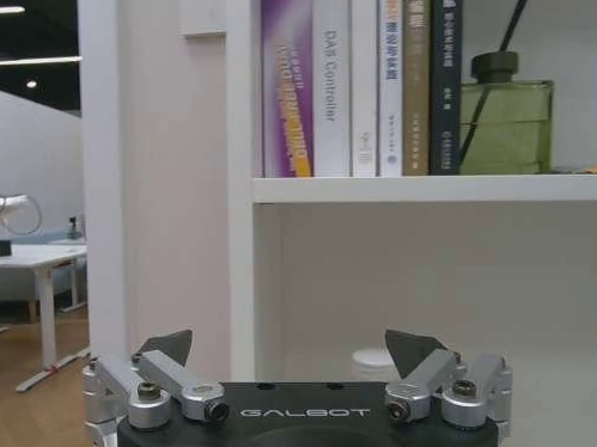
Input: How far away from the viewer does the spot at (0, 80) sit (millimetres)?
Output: 5918 millimetres
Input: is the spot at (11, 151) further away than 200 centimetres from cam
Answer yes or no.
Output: yes
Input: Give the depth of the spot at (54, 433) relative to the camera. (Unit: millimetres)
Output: 2029 millimetres
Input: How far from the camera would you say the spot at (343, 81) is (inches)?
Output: 15.5 inches
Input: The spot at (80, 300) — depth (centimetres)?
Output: 438.6 centimetres
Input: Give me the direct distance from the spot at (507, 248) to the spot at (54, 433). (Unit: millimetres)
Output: 2187 millimetres
